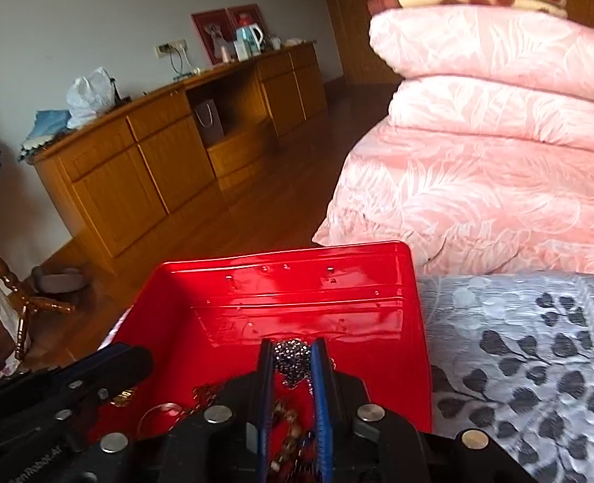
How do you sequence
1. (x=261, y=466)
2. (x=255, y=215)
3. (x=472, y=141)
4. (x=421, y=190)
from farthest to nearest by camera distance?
(x=255, y=215) → (x=472, y=141) → (x=421, y=190) → (x=261, y=466)

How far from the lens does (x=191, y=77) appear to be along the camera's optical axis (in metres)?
1.616

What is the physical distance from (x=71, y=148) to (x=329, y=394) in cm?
152.3

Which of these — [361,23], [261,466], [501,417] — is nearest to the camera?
[261,466]

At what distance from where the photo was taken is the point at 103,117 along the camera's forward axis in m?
1.264

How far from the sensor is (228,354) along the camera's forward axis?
305 mm

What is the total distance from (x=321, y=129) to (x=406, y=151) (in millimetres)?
1874

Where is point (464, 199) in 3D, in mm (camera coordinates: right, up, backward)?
(312, 81, -581)

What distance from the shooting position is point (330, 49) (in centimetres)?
346.6

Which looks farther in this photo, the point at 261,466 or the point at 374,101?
the point at 374,101

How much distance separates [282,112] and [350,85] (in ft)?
6.257

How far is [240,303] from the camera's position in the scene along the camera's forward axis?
0.347m

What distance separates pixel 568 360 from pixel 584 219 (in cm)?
41.3

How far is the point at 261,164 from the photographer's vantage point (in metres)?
2.106

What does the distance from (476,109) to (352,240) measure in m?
0.426

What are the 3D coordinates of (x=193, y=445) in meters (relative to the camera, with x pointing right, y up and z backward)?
(-0.022, -0.043, -0.061)

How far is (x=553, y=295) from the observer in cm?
25.8

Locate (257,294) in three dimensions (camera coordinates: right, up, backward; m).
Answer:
(-0.039, -0.053, -0.337)

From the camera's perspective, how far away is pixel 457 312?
280mm

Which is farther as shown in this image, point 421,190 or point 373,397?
point 421,190

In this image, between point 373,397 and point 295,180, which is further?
point 295,180

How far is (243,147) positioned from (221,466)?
2.019 m

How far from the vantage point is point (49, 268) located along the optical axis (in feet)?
4.907
